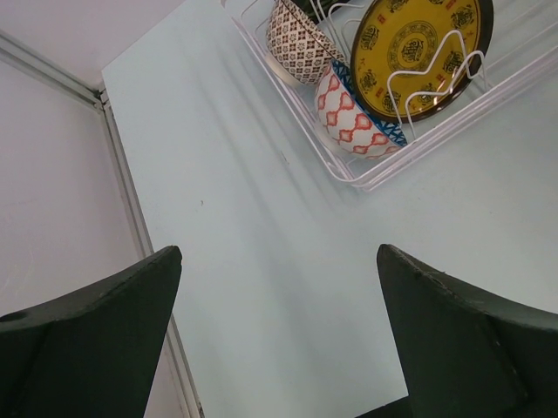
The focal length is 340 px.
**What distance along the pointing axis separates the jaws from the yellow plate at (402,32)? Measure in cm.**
27.2 cm.

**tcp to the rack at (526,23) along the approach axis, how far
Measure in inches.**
12.7 in.

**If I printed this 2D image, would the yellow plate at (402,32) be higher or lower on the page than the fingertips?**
Higher.

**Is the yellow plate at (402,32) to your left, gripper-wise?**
No.

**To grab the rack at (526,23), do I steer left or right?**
Right.

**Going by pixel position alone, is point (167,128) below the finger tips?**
No.

